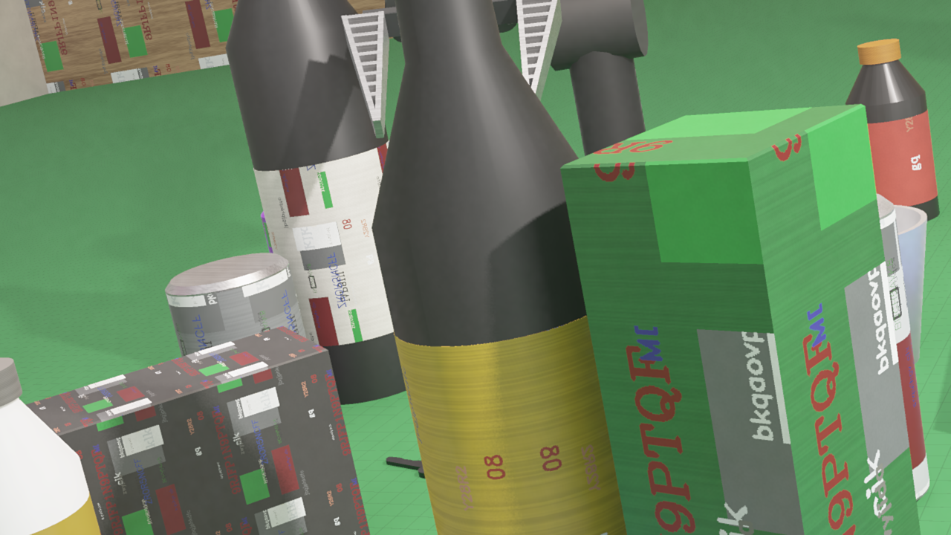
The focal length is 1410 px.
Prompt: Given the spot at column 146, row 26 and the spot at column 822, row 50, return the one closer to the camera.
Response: the spot at column 822, row 50

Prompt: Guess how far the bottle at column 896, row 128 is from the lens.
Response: about 103.7 centimeters

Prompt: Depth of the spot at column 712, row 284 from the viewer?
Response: about 38.4 centimeters

